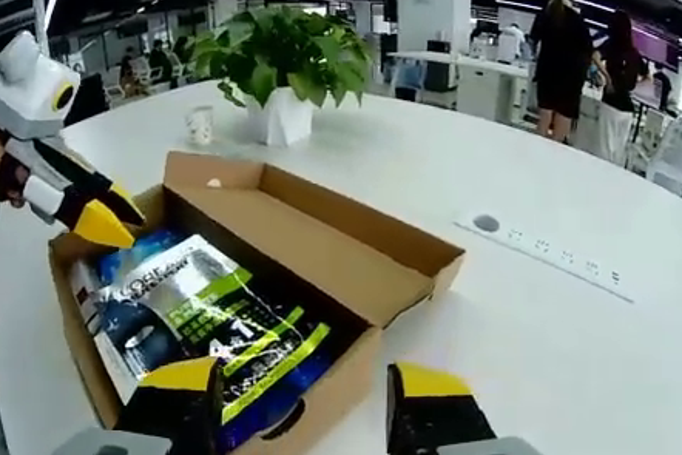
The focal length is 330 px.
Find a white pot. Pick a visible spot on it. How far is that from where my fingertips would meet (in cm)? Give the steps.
Where the fingertips would meet: pixel (330, 344), depth ~ 12.8 cm
White pot: pixel (283, 122), depth ~ 65.7 cm
Forward = object depth - fingertip depth = 65.7 - 12.8 = 52.9 cm
Right of the fingertips ~ -5.3 cm
Down from the fingertips ~ -23.9 cm
Distance = sqrt(forward**2 + right**2 + down**2) = sqrt(52.9**2 + (-5.3)**2 + (-23.9)**2) = 58.3 cm
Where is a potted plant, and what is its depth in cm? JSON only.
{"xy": [286, 56], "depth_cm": 55.9}
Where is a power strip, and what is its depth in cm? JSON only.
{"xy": [540, 249], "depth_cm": 34.8}
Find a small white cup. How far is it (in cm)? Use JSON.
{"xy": [201, 117], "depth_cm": 69.9}
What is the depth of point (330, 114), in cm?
88.9
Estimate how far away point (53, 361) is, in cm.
23.5
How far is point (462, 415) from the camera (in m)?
0.063
